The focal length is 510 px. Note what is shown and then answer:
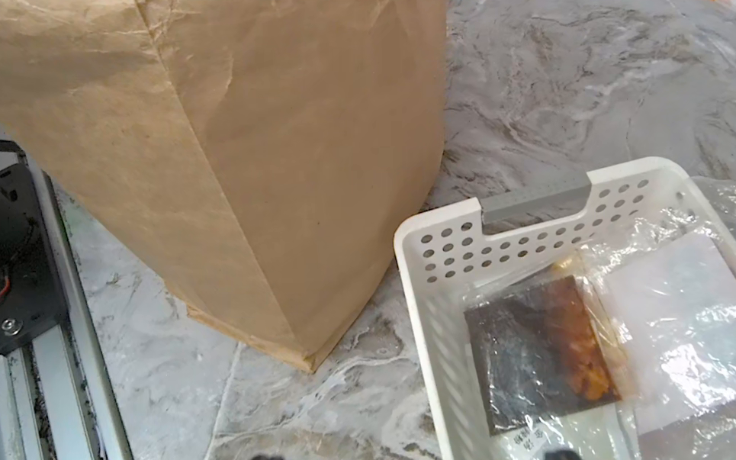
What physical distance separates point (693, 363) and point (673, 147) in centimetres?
23.6

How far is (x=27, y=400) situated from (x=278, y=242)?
0.264 metres

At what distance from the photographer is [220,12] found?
0.635 feet

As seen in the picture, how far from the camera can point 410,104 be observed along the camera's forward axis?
12.09 inches

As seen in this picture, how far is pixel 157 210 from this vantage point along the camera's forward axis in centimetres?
27.8

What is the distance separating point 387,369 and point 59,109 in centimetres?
25.5

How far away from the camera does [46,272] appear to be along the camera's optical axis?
471 mm

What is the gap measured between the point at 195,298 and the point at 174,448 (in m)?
0.098

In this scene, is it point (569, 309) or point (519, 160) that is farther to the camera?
point (519, 160)

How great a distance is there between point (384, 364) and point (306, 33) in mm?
240

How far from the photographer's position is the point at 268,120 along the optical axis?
0.774 ft

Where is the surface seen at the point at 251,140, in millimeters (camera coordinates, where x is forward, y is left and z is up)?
(238, 52, 39)

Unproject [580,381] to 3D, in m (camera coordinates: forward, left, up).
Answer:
(0.308, -0.131, -0.085)

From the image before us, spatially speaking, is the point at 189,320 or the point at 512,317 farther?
the point at 189,320

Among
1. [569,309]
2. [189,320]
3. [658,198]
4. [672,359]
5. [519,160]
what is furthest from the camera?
[519,160]

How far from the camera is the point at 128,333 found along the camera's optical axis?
43.6 cm

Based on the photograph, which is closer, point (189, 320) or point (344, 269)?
point (344, 269)

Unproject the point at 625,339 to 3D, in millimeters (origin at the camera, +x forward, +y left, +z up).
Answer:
(312, -162, -63)

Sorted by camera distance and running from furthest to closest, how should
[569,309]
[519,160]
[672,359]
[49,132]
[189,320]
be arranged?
[519,160], [189,320], [569,309], [672,359], [49,132]

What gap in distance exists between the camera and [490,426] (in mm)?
316

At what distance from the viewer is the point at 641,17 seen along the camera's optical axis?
1.798 feet

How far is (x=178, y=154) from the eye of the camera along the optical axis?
236 mm

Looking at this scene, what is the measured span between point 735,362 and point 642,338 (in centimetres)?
4.9
